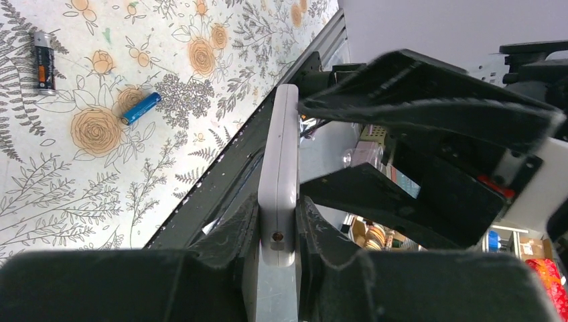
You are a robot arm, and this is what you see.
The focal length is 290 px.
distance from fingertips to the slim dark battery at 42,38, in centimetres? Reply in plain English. The gap from the gripper tips to the slim dark battery at 42,38 is around 20.0 centimetres.
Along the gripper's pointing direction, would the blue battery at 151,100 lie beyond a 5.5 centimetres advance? yes
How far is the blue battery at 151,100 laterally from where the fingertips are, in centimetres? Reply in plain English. Seen from the wrist camera, the blue battery at 151,100 is offset from the fingertips by 12.4 centimetres to the left.
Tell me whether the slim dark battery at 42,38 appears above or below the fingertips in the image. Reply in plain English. The slim dark battery at 42,38 appears above the fingertips in the image.
